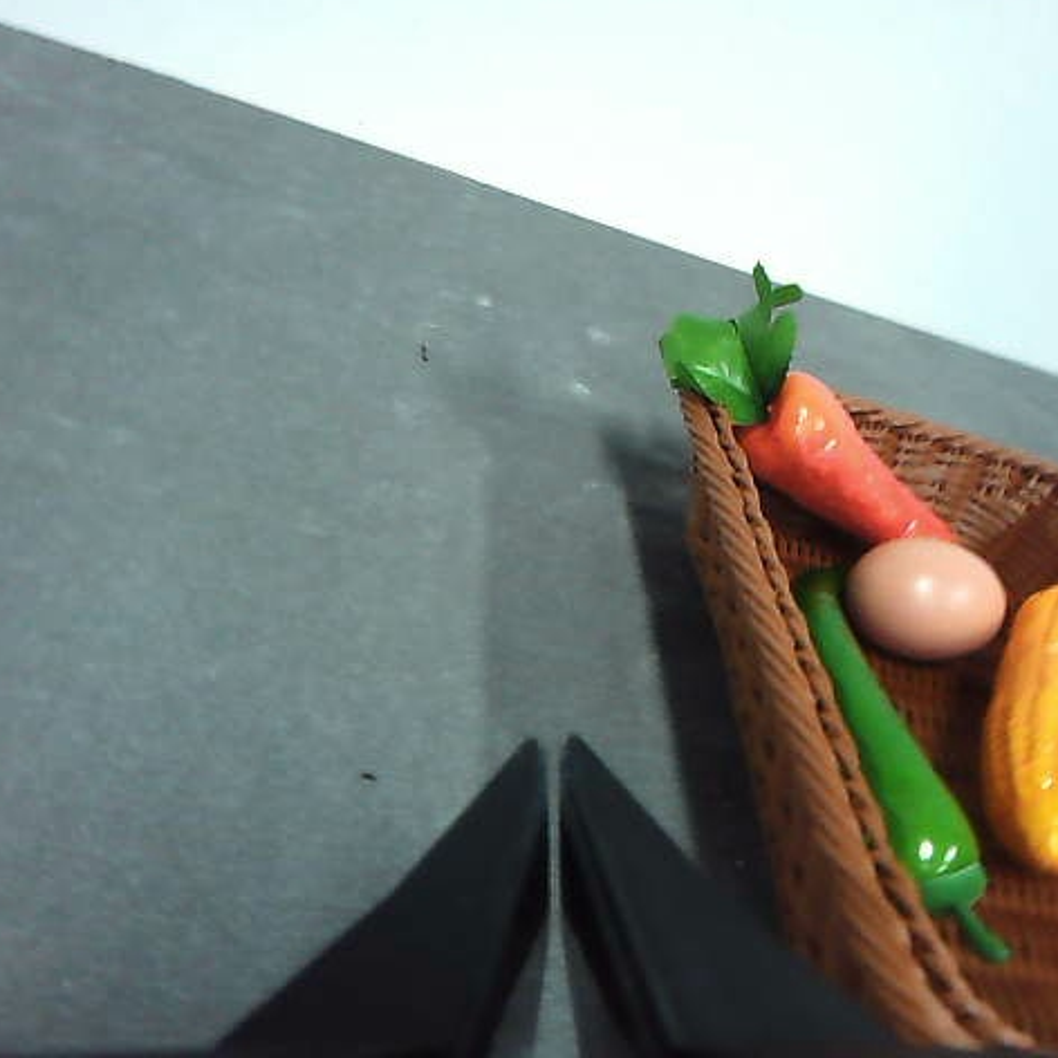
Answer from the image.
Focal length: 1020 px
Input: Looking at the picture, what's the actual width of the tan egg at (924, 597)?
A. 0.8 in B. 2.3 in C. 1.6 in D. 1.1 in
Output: B
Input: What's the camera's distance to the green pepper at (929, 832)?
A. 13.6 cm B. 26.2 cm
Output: B
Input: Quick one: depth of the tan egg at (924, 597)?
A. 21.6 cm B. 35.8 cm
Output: B
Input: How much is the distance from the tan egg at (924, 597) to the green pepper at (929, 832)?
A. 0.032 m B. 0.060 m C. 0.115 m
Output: C
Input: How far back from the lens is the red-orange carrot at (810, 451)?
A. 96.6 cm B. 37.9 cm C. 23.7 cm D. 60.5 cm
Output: B
